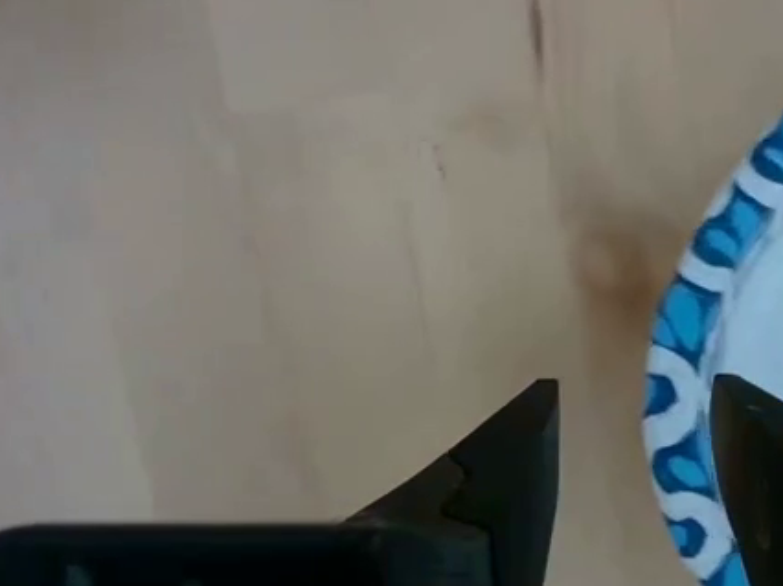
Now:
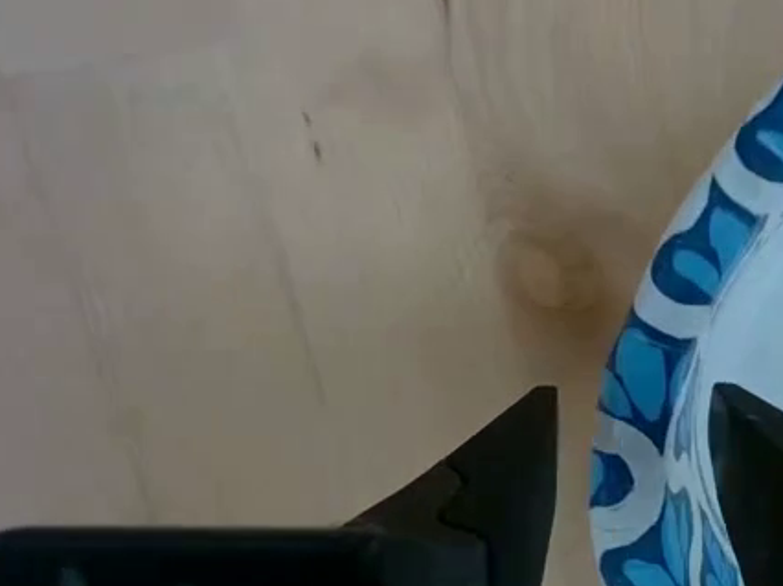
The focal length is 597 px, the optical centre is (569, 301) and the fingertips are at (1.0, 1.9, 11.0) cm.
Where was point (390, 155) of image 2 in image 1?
[494, 175]
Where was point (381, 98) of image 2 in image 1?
[490, 132]
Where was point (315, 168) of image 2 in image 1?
[441, 187]
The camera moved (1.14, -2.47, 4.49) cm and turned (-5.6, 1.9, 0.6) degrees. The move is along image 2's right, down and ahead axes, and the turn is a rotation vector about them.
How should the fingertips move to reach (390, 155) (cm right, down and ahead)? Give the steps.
Same point in image 1: (494, 175)
Lens distortion: small
Corrected for the turn = (494, 175) rotated by (5.6, -1.9, -0.6) degrees = (470, 113)
Shift in x = 470 - 390 = 80 px
Pixels from centre = 470 - 569 = -99 px
Depth = (focal length × move right - pixels from centre × move ahead) / shift = (597 × 1.14 - (-99) × 4.49) / 80 = (680.58 - (-444.51)) / 80 = 1125.09 / 80 = 14.1 cm
Right of the camera = (x - centre x) × depth / focal length = (390 - 569) × 14.1 / 597 = -4.2 cm
Down from the camera = (y - centre y) × depth / focal length = (155 - 301) × 14.1 / 597 = -3.4 cm
From the fingertips = (right, down, depth) - fingertips = (-4.2, -3.4, 14.1) - (1.0, 1.9, 11.0) = (-5.2, -5.3, 3.1) cm
Would closing now pinch that exact spot? no
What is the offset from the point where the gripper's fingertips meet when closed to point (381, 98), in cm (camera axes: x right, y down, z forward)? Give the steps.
Same point in image 1: (490, 132)
Lens distortion: small
Corrected for the turn = (490, 132) rotated by (5.6, -1.9, -0.6) degrees = (465, 67)
Shift in x = 465 - 381 = 84 px
Pixels from centre = 465 - 569 = -104 px
Depth = (focal length × move right - pixels from centre × move ahead) / shift = (597 × 1.14 - (-104) × 4.49) / 84 = (680.58 - (-466.96)) / 84 = 1147.54 / 84 = 13.7 cm
Right of the camera = (x - centre x) × depth / focal length = (381 - 569) × 13.7 / 597 = -4.3 cm
Down from the camera = (y - centre y) × depth / focal length = (98 - 301) × 13.7 / 597 = -4.7 cm
From the fingertips = (right, down, depth) - fingertips = (-4.3, -4.7, 13.7) - (1.0, 1.9, 11.0) = (-5.3, -6.6, 2.7) cm
Would closing now pinch that exact spot? no
